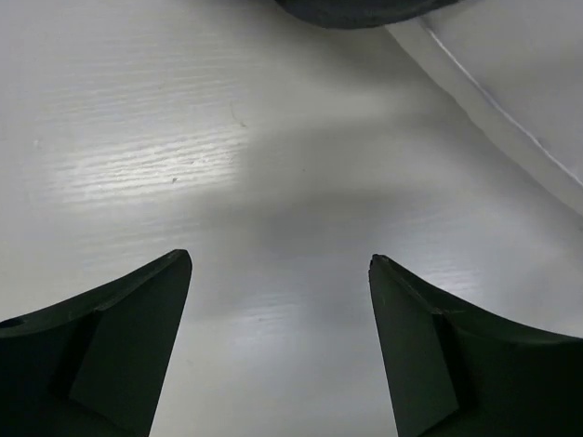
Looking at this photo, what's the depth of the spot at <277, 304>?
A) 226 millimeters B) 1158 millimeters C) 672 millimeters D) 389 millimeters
A
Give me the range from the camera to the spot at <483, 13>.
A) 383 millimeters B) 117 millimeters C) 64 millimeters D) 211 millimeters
D
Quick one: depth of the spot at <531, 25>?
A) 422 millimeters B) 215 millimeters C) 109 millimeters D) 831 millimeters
B
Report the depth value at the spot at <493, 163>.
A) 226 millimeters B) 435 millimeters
A
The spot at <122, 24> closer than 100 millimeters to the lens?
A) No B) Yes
A
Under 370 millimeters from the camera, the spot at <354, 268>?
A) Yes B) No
A
